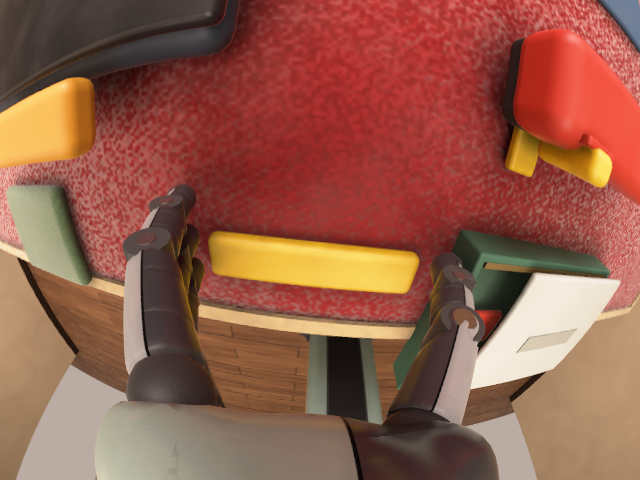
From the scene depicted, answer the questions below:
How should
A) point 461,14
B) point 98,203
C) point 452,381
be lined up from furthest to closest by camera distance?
point 98,203
point 461,14
point 452,381

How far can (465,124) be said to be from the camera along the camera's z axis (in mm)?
113

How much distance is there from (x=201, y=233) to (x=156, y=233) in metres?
0.081

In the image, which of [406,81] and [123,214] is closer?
[406,81]

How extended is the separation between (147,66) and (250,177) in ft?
0.310

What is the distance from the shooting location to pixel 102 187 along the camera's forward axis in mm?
133

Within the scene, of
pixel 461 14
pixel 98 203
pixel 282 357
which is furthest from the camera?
pixel 282 357

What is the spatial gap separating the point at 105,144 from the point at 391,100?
0.178m

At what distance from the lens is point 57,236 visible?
0.134 m

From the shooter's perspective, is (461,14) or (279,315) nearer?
(461,14)

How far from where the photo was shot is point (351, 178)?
132mm

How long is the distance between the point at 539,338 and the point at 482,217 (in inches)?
5.10

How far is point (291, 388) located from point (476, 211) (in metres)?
1.999

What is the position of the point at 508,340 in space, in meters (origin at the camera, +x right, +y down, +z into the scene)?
(0.144, 0.077, 0.146)

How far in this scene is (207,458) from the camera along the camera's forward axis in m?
0.022

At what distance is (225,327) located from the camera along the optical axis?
53.87 inches

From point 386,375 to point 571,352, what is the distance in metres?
2.082

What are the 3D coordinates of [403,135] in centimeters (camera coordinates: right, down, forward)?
(4.3, -5.4, 11.9)

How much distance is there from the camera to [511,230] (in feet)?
0.473

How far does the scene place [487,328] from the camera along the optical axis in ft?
0.547

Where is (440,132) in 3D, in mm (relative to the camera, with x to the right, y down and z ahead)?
(64, -57, 116)

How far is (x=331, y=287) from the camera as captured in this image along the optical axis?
0.155 meters
